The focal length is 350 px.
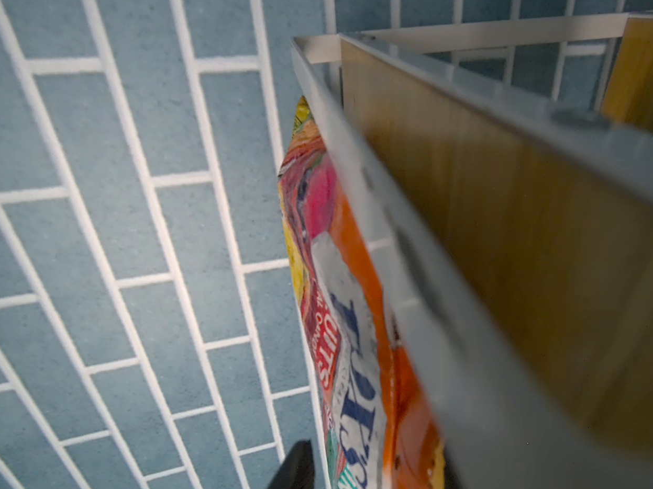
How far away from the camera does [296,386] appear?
331mm

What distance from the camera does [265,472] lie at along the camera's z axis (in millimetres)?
372

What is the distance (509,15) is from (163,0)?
0.21 meters

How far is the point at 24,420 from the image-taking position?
308 mm

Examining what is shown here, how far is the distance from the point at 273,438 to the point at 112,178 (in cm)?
25.7

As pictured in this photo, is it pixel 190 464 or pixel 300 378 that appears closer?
pixel 300 378

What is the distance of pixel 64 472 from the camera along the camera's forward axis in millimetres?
334

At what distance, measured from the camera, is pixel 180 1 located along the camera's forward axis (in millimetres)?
208

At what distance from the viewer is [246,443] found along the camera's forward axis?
0.35 meters

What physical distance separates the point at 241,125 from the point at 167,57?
0.162 feet

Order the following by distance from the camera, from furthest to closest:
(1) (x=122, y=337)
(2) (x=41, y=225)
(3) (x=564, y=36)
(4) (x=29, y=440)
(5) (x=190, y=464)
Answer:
(5) (x=190, y=464), (4) (x=29, y=440), (1) (x=122, y=337), (2) (x=41, y=225), (3) (x=564, y=36)

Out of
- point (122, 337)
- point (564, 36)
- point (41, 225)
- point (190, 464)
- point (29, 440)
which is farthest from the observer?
point (190, 464)

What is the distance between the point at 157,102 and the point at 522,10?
24.0 cm

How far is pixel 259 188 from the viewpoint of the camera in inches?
9.96

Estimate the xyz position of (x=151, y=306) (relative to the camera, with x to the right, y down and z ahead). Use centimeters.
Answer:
(-12.6, 4.4, 28.1)

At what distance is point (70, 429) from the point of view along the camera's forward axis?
1.040 feet

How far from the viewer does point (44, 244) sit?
0.26 m

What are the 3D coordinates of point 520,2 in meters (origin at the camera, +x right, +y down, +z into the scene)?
(0.130, -0.150, 0.224)

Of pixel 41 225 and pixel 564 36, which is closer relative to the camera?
pixel 564 36

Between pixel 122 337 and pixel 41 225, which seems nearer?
pixel 41 225

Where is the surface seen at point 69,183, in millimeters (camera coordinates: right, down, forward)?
(-154, -34, 241)

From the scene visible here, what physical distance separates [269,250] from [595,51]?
0.27 metres

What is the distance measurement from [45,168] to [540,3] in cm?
32.7
